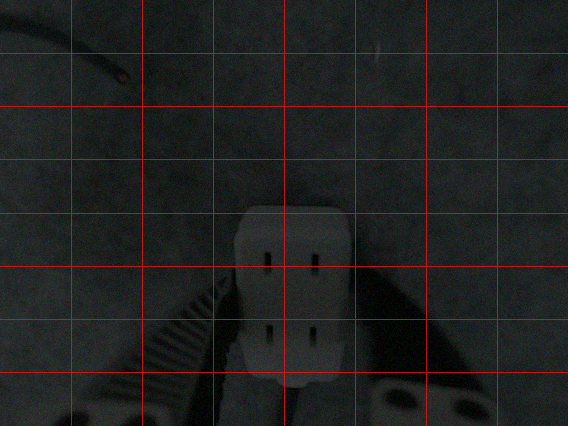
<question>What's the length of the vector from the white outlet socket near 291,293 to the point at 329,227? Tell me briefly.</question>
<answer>Around 2.1 centimetres, point to point.</answer>
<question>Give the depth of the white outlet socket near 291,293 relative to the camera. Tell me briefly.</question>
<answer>Close to 10.8 centimetres.</answer>
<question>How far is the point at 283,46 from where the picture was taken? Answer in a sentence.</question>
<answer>The camera is 10.2 centimetres from the point at 283,46.</answer>
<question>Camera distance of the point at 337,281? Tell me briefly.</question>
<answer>Roughly 10.5 centimetres from the viewpoint.</answer>
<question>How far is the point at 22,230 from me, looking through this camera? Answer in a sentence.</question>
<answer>It's 12.6 centimetres away.</answer>
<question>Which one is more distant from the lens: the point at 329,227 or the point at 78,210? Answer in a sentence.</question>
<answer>I'd go with the point at 78,210.</answer>
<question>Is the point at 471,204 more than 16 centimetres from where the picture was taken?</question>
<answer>no</answer>
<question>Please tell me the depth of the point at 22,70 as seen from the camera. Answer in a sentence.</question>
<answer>It's about 10.7 centimetres away.</answer>
